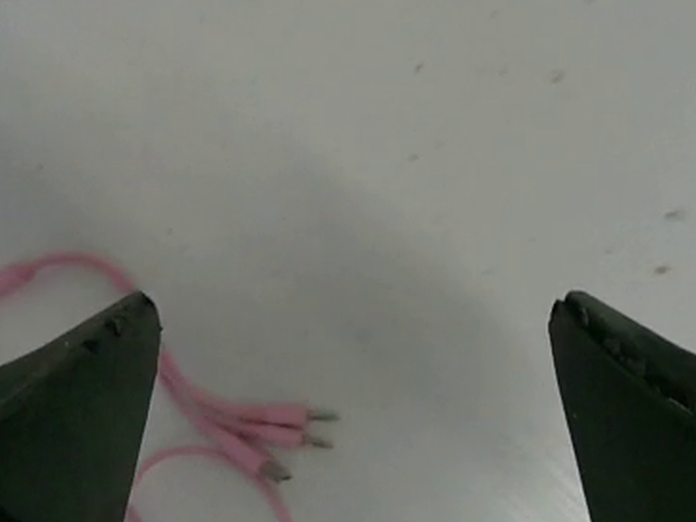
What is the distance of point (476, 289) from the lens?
352mm

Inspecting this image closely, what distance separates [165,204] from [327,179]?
3.35 inches

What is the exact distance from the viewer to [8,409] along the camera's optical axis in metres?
0.091

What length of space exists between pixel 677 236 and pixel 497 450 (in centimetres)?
12.8

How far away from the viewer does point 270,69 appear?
39.0 centimetres

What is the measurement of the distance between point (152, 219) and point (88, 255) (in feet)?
0.125

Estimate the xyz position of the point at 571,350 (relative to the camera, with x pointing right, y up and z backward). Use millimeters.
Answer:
(41, -16, -138)

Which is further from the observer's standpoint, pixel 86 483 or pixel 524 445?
pixel 524 445

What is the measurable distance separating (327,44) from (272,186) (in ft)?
0.268

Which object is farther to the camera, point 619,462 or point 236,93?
point 236,93

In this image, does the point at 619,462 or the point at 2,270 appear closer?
the point at 619,462

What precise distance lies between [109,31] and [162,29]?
1.25 inches

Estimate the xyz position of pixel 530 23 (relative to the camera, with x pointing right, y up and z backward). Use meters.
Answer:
(0.092, 0.121, -0.370)

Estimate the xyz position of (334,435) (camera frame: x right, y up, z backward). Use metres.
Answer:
(-0.007, -0.079, -0.351)

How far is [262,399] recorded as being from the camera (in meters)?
0.359

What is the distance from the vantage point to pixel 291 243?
371 millimetres

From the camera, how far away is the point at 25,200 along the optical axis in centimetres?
39.9

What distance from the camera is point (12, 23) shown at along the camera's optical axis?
0.422 metres

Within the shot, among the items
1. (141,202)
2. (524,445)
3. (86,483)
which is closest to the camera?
(86,483)

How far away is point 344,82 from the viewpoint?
0.381 m

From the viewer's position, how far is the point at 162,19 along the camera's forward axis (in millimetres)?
406

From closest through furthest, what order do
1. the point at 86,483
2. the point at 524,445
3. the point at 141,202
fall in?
the point at 86,483
the point at 524,445
the point at 141,202

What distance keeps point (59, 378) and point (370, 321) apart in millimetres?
260
